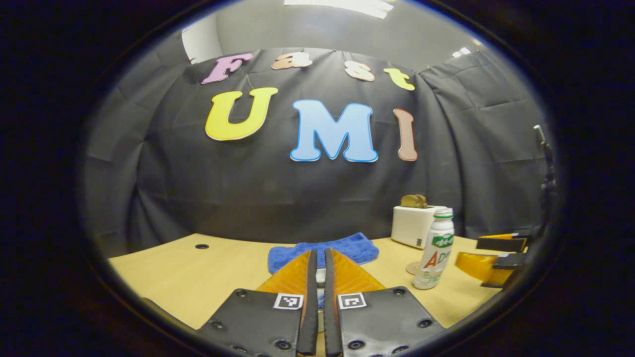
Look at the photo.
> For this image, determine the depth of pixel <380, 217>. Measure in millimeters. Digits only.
663
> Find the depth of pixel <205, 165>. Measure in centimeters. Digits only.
56.3
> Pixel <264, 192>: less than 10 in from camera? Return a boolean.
False
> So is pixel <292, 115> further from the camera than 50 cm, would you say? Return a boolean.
True
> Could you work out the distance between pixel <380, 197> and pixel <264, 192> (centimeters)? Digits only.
48.8
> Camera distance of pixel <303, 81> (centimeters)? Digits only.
65.9
